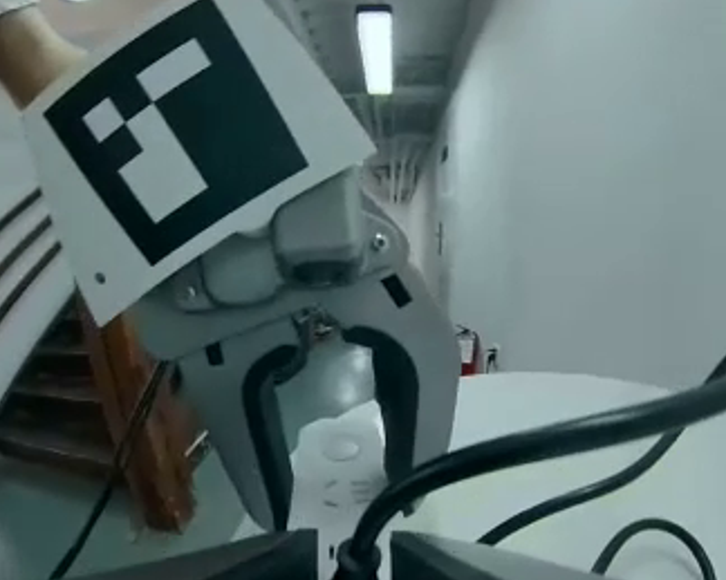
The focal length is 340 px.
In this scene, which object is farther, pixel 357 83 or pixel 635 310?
pixel 357 83

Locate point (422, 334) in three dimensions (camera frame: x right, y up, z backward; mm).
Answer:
(23, -17, -131)

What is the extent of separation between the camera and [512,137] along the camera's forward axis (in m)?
1.482

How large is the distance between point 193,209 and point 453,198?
118.05 inches

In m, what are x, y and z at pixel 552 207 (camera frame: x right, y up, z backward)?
(0.633, 0.298, -1.083)

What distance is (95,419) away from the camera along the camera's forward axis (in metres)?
1.390

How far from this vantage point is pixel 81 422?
135.7 centimetres

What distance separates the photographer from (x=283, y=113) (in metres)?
0.101

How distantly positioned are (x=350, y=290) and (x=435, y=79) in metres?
3.770

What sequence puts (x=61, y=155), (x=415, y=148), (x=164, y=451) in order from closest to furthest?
(x=61, y=155), (x=164, y=451), (x=415, y=148)

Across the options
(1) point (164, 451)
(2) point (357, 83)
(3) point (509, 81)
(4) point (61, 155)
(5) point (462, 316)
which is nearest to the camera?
(4) point (61, 155)

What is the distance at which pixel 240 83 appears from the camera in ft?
0.319

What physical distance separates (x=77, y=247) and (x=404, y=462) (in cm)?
15.0

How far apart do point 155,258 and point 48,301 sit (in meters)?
2.436

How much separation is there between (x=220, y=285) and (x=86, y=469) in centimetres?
177.0

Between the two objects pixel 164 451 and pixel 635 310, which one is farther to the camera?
pixel 164 451

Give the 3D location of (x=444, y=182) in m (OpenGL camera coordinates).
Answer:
(0.800, 1.076, -3.346)

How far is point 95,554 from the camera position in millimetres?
805

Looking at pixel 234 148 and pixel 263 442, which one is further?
pixel 263 442

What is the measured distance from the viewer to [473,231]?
2.187m

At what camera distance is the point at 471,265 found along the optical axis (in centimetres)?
224.5

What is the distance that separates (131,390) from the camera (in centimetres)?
79.4

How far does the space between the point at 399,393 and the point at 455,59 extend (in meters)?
3.308
